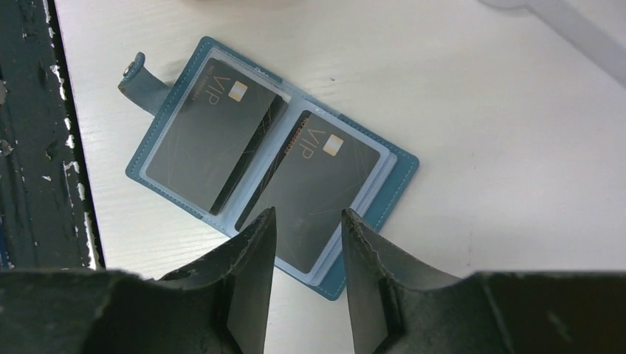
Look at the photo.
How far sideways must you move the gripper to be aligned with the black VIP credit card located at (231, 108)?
Approximately 1.9 in to the left.
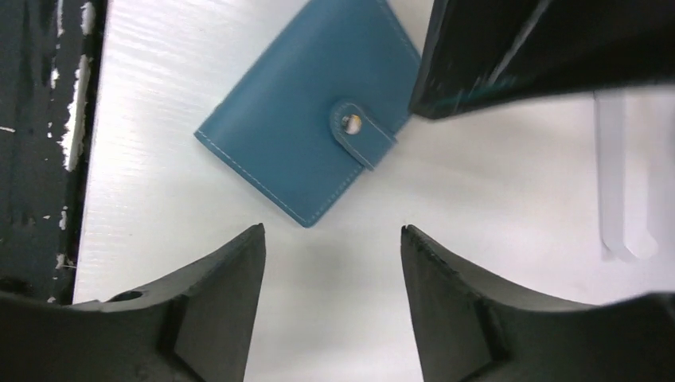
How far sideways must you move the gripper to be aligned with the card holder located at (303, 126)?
Approximately 0.5 in to the left.
